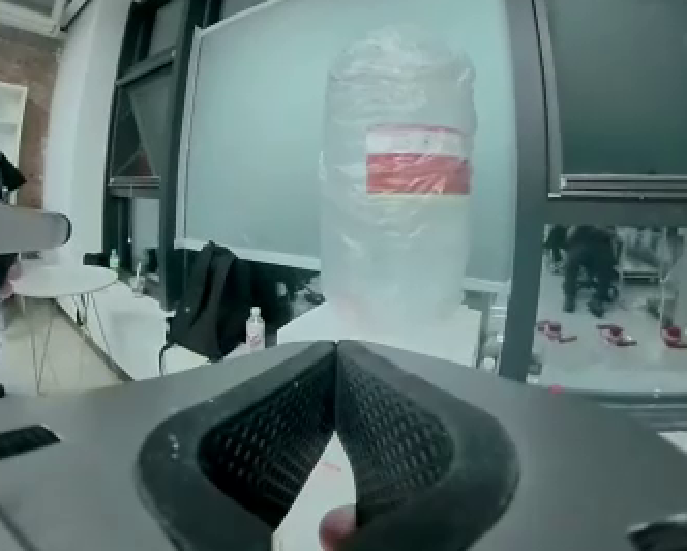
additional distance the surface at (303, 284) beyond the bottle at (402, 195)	94.7 centimeters.
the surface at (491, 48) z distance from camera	76.1 centimeters.
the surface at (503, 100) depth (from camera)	79.1 centimeters.
